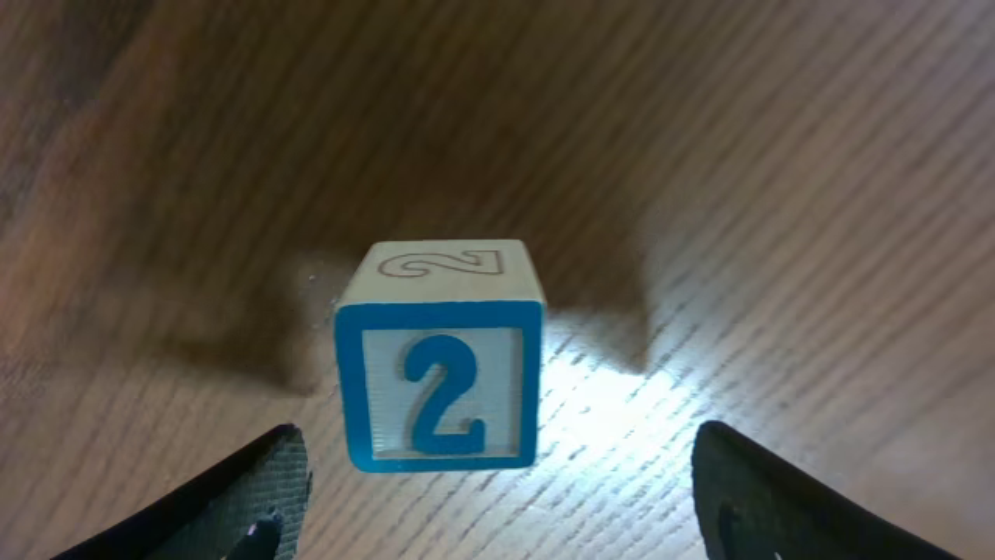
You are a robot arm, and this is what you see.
Starting from the current fingertip position, how should the arm move in the gripper frame to reach the block at <440, 311>? Use a full sentence.
Answer:
The fingertips will meet the block at <440, 311> after a gripper-frame move of 7 mm to the left, 38 mm up and 11 mm back.
